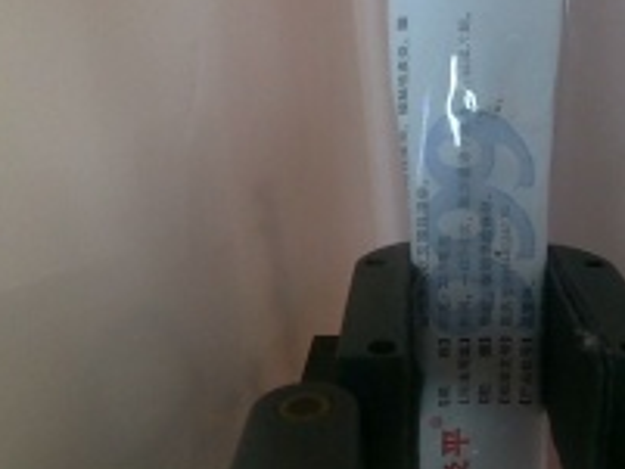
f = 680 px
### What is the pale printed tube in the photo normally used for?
It is normally used to store and dispense a substance such as ointment or cream.

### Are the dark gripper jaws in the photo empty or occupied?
The dark gripper jaws are occupied by an item between them.

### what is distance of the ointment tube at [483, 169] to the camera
Roughly 0.088 m.

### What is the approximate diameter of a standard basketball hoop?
A standard basketball hoop is approximately 46 centimetres (18 inches) in diameter.

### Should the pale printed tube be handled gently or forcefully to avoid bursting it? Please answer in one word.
Gently

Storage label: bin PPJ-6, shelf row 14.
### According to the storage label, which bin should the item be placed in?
Bin PPJ-6

